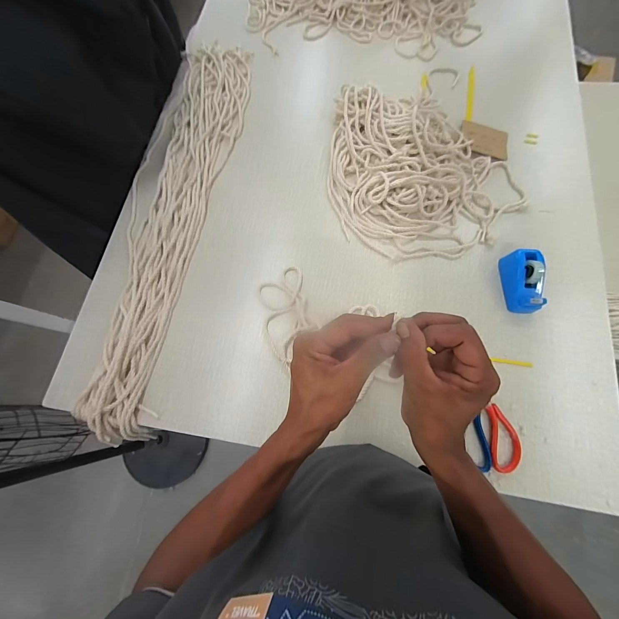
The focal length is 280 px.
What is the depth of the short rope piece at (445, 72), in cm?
72.0
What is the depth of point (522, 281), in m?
0.520
